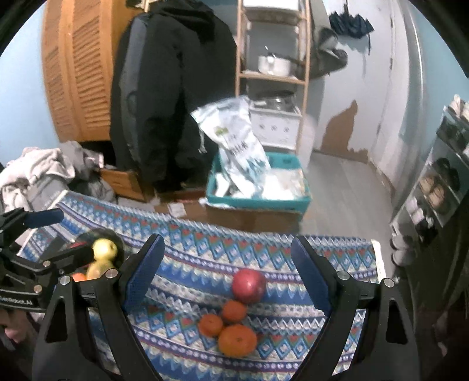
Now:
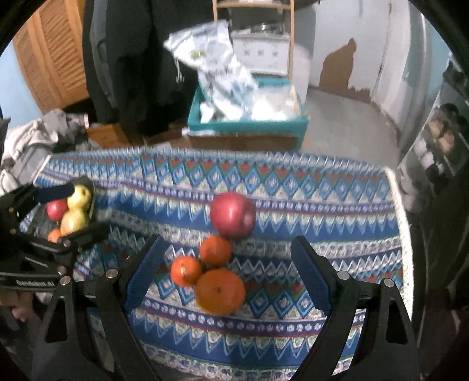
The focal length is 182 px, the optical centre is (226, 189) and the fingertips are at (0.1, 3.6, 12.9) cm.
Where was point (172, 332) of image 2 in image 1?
[195, 370]
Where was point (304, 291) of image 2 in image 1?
[300, 339]
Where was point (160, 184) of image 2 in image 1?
[186, 253]
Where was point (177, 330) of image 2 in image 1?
[200, 368]
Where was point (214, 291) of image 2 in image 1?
[235, 340]
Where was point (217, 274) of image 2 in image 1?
[235, 328]
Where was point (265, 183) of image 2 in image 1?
[273, 260]
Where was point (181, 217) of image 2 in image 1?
[205, 283]
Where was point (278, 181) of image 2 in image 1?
[283, 258]
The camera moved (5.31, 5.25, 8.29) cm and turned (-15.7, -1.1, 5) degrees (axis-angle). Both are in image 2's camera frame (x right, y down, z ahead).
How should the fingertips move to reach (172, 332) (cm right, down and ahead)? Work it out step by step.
Match in image 1: (195, 370)
Lens distortion: too large to triangulate
Estimated depth ≈ 19.3 cm
Right of the camera ≈ -7.9 cm
Down from the camera ≈ 20.7 cm
Offset = (right, down, depth) - fingertips = (-7.9, 20.7, 19.3) - (0.1, 3.6, 12.9) = (-8.0, 17.1, 6.4) cm
Is that point where the fingertips would close? no
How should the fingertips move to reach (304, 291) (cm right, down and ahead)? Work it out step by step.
Match in image 1: (300, 339)
Lens distortion: too large to triangulate
Estimated depth ≈ 22.6 cm
Right of the camera ≈ 11.9 cm
Down from the camera ≈ 15.5 cm
Offset = (right, down, depth) - fingertips = (11.9, 15.5, 22.6) - (0.1, 3.6, 12.9) = (11.8, 11.9, 9.7) cm
Is that point where the fingertips would close? no
